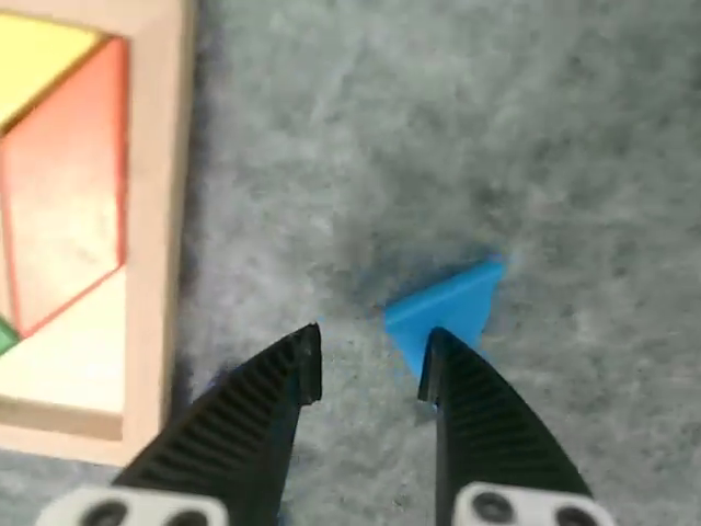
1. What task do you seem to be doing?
I seem to be picking up a puzzle piece, perhaps to put it in the wooden tray.
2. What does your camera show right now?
I see a small blue triangular piece near my black gripper fingers on a mottled grey surface, with part of a wooden tray of coloured shapes at the left.
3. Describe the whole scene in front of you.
A wooden tray holding yellow, orange-red and green flat pieces sits at the left edge, with some of its pale base uncovered. A blue triangular piece lies outside it on a mottled grey surface. Two black ridged gripper fingers reach in from the bottom.
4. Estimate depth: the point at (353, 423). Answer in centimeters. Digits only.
14.2
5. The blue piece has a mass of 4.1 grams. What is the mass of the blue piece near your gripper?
The blue piece has a mass of 4.1 grams.
